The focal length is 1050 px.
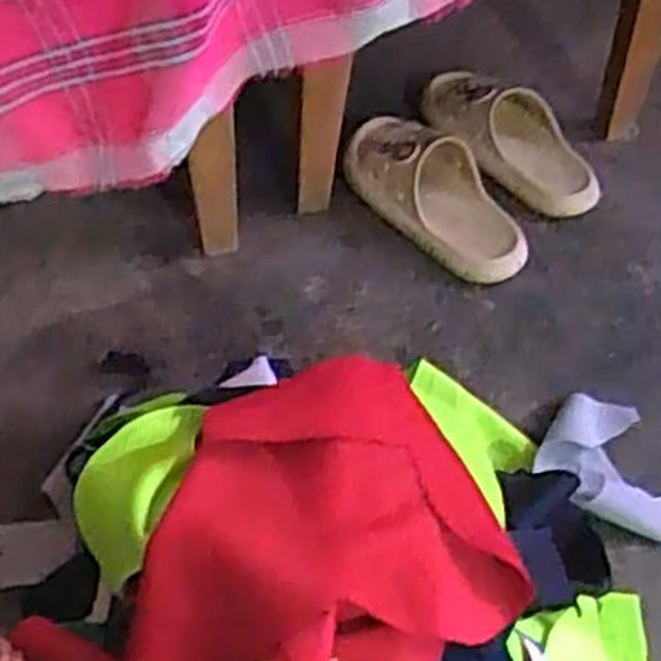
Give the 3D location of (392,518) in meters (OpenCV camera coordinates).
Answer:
(0.032, 0.098, 0.548)

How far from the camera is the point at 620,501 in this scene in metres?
0.785

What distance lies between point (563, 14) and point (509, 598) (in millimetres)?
728

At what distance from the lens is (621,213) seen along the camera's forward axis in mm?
1024

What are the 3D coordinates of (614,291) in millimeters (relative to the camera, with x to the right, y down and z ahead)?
(261, -35, 960)

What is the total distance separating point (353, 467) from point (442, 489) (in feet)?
0.163

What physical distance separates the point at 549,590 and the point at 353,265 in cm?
37.0

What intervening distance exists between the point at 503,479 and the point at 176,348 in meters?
0.294

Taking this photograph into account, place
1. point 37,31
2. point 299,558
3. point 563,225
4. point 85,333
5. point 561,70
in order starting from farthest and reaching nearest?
point 561,70 → point 563,225 → point 85,333 → point 37,31 → point 299,558

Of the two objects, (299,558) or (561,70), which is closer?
(299,558)

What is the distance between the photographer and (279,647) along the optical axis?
19.87 inches

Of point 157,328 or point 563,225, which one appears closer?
point 157,328

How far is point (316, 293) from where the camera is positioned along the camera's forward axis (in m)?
0.946

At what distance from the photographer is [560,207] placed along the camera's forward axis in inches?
40.22

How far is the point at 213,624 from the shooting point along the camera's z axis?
0.512 metres

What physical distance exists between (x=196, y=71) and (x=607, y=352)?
1.446ft

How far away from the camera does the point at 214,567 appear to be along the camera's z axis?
52.5cm

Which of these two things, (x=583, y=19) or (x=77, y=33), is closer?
(x=77, y=33)

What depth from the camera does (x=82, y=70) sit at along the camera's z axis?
0.722 meters

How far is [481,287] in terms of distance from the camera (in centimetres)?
95.0

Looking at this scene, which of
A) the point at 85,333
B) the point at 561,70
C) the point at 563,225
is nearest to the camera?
the point at 85,333

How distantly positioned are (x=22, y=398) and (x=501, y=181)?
498 mm

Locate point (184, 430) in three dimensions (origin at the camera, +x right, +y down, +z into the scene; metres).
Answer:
(-0.086, 0.059, 0.617)
